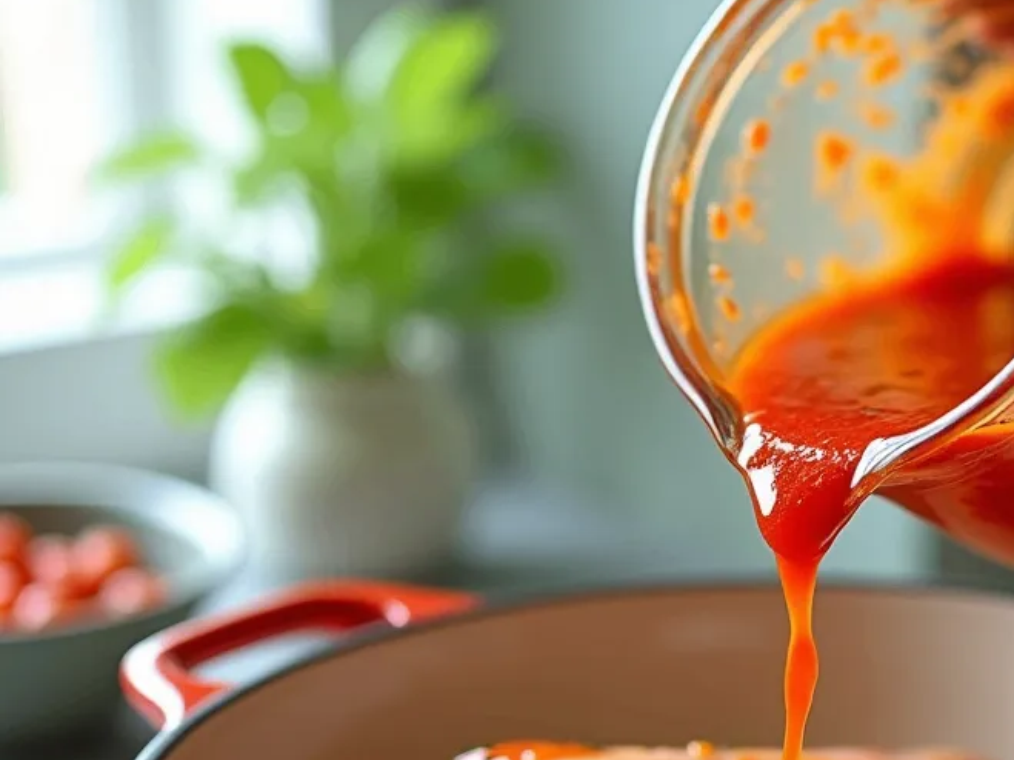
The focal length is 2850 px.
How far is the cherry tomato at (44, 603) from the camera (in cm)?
89.3
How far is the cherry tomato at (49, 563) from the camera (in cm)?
91.8
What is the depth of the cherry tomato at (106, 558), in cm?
92.3
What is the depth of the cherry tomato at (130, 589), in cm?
89.8
